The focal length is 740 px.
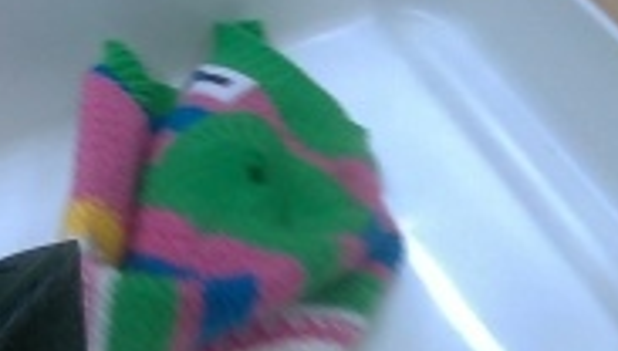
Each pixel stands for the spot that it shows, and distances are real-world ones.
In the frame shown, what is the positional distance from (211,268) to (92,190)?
0.042 m

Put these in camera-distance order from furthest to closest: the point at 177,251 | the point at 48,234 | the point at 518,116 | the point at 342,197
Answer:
the point at 518,116, the point at 48,234, the point at 342,197, the point at 177,251

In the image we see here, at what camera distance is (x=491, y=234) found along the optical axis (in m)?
0.260

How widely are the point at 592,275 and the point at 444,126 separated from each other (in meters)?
0.079

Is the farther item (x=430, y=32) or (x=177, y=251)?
(x=430, y=32)

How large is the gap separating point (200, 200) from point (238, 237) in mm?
16

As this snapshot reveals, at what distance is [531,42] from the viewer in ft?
0.925

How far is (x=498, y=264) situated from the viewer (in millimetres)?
253

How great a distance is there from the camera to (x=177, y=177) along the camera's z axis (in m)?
0.217

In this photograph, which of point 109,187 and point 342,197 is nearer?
point 109,187

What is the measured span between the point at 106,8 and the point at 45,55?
2.8 cm

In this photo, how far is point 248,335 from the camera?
0.213 meters

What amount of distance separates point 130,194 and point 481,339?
121 millimetres

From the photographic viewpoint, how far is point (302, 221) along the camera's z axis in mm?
222

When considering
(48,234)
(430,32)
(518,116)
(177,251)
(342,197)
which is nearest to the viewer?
(177,251)

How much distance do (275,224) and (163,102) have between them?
0.191 ft

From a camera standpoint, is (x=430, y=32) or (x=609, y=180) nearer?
(x=609, y=180)

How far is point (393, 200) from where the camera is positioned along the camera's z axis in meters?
0.269

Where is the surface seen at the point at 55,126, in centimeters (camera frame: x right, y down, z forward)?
(-9.8, -1.8, 28.4)

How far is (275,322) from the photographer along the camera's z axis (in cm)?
21.3

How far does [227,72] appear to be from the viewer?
0.244 meters

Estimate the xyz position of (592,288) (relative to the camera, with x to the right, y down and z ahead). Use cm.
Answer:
(9.5, 3.8, 24.6)

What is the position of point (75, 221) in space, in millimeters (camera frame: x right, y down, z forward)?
(-66, 13, 207)
